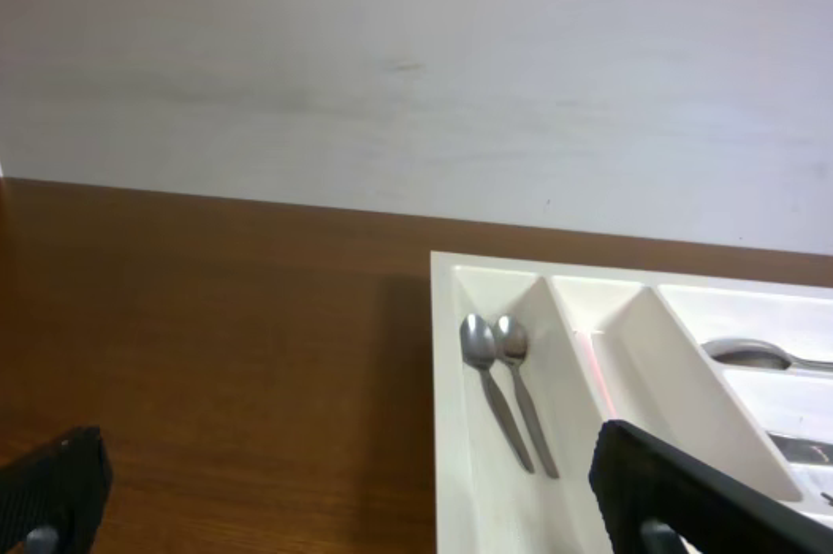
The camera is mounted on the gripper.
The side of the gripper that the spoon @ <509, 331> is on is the right.
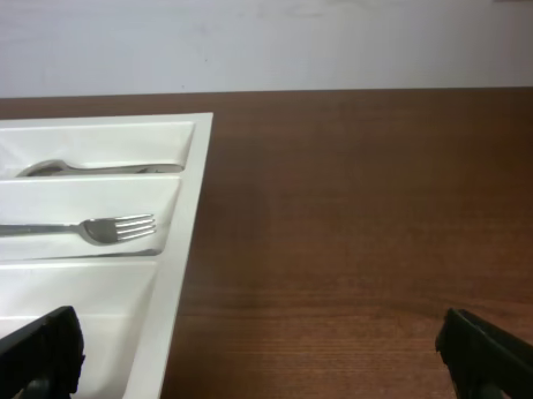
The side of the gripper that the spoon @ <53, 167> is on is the left.
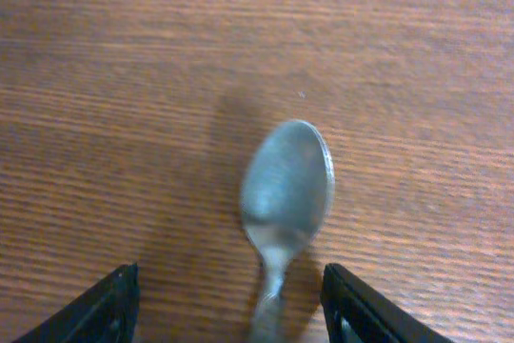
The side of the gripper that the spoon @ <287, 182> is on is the right.
